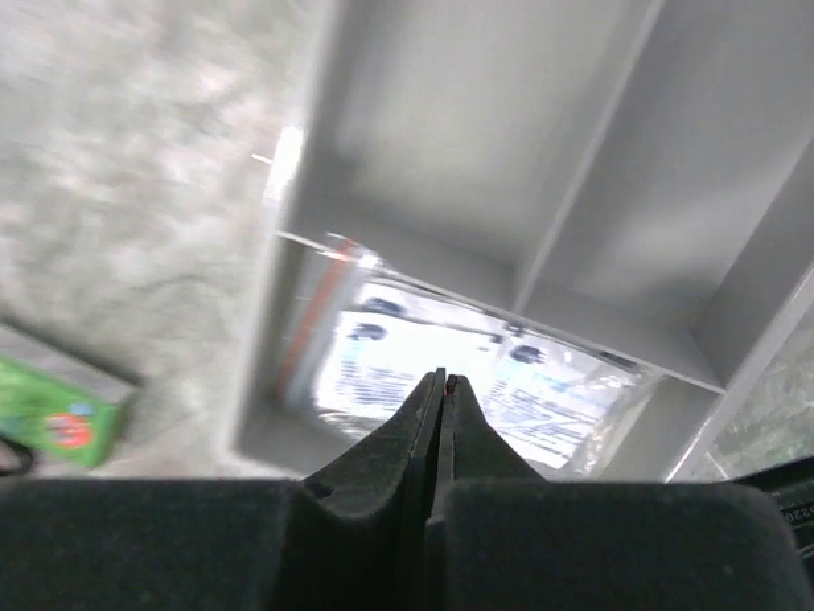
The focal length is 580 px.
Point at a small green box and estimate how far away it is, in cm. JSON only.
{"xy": [15, 389], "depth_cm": 19.7}
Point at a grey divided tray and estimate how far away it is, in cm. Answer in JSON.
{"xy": [619, 165], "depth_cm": 17.2}
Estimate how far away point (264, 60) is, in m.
0.164
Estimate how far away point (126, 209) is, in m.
0.186
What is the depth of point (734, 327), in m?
0.171
